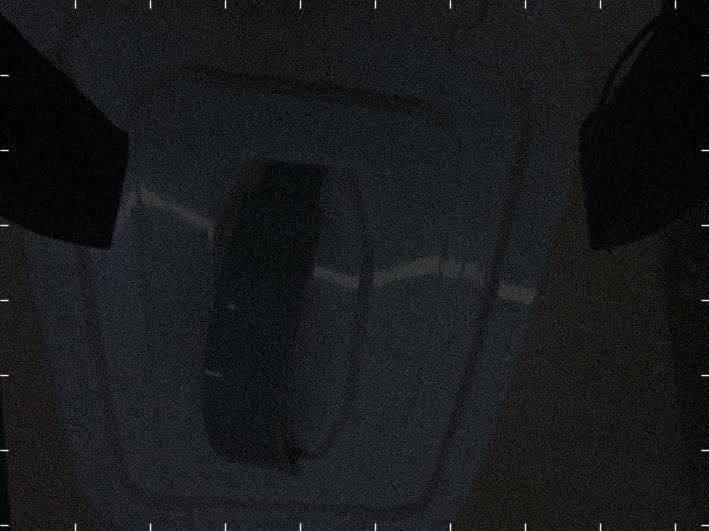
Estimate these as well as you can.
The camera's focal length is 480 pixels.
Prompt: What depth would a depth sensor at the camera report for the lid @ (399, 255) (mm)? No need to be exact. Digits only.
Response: 169

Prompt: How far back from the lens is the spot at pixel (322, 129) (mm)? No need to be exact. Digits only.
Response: 155

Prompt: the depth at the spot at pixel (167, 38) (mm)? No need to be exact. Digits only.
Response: 145

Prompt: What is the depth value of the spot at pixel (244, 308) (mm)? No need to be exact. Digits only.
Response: 136

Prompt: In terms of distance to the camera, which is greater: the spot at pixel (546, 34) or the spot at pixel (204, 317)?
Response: spot at pixel (204, 317)

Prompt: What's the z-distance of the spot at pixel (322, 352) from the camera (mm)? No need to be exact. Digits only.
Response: 188

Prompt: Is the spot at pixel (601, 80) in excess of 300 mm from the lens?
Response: No

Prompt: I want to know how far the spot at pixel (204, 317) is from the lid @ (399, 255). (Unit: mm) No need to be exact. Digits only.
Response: 75

